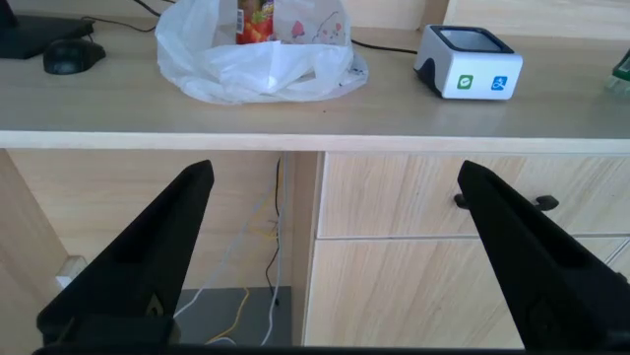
Q: If a crop box centered on the purple-capped tea bottle at x=255, y=20 were slid until it was centered on the white scanner, would it slide right or left?
A: Right.
Q: From the camera's view, can you rule out the white scanner being to the left of the purple-capped tea bottle at x=255, y=20?
A: Yes.
